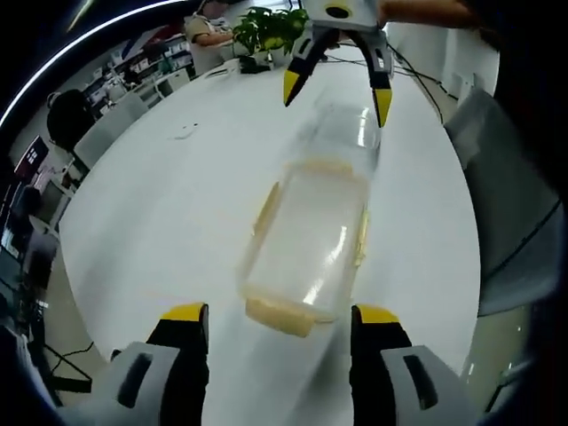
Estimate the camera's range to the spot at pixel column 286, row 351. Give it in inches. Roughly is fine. 5 in
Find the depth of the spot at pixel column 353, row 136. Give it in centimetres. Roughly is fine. 27 cm
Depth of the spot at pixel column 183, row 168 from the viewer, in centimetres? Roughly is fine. 29 cm
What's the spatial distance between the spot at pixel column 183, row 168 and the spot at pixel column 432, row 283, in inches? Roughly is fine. 16 in
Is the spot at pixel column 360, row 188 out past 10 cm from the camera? yes
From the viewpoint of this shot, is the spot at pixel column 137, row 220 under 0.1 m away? no
